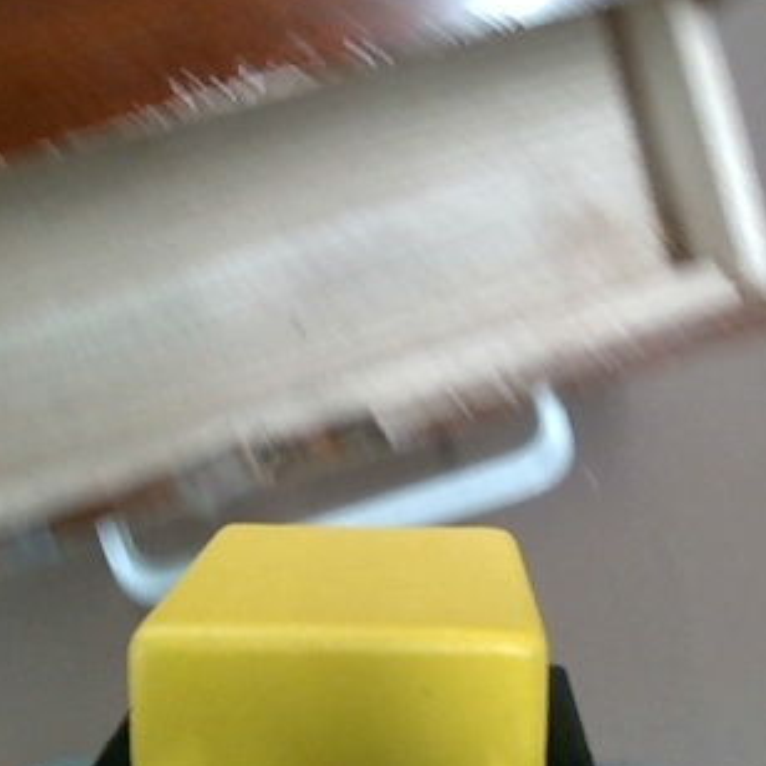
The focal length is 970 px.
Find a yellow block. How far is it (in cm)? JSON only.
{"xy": [339, 685], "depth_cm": 11.4}
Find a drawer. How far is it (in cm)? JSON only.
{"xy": [41, 339], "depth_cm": 35.4}
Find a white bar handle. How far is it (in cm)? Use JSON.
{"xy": [501, 481], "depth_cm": 33.2}
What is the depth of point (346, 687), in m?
0.114
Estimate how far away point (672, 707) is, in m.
0.506
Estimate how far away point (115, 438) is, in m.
0.358
